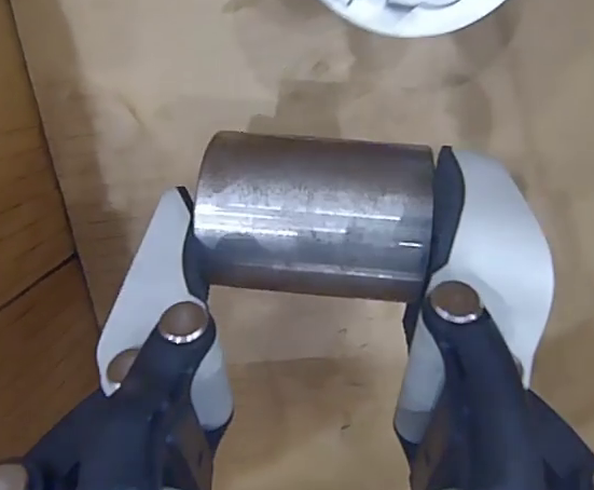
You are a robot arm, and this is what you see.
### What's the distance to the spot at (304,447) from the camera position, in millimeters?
227 millimeters

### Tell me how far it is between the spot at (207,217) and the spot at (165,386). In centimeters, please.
3.9 centimeters

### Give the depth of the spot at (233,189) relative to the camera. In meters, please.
0.111 meters

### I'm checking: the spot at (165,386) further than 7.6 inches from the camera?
Nope

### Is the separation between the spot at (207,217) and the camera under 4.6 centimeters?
Nope

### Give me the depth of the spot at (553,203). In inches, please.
7.0 inches

